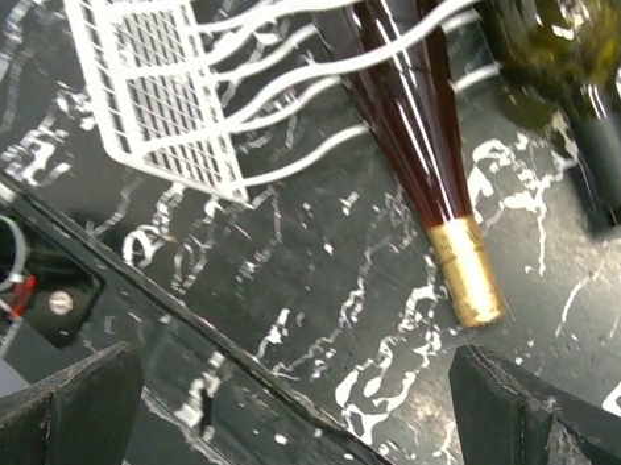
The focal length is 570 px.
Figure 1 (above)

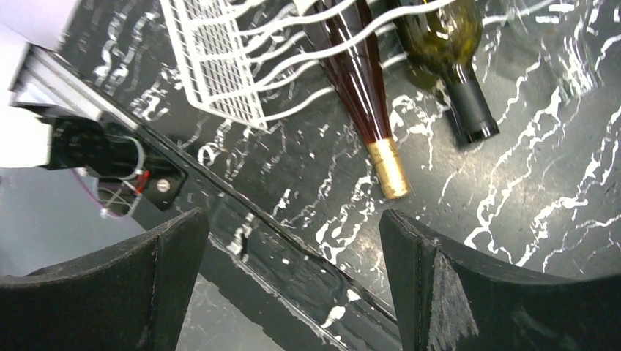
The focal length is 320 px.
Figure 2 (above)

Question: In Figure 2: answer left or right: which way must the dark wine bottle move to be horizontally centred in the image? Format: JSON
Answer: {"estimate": "left"}

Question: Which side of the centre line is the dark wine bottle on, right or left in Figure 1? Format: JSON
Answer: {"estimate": "right"}

